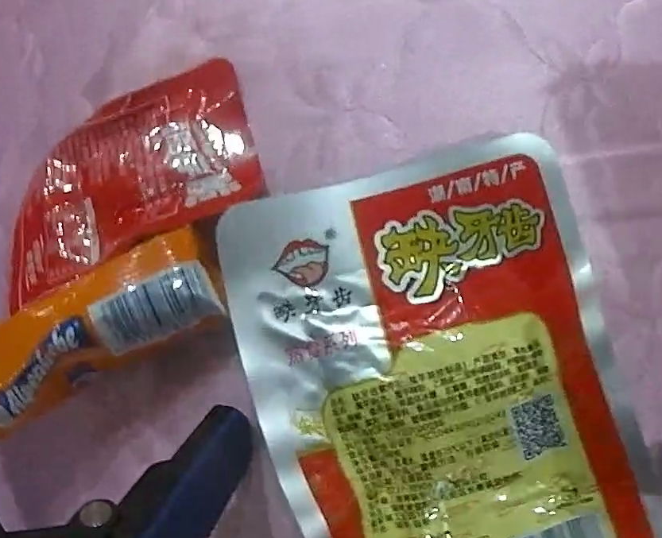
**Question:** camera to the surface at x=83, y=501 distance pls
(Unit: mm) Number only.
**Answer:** 110

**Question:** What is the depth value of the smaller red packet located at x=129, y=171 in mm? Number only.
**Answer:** 122

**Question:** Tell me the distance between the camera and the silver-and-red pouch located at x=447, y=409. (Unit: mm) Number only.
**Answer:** 96

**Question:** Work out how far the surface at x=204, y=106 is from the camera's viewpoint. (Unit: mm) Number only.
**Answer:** 124

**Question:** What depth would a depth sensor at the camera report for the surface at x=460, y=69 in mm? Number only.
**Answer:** 120

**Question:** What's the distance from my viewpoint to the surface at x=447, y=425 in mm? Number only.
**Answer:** 95

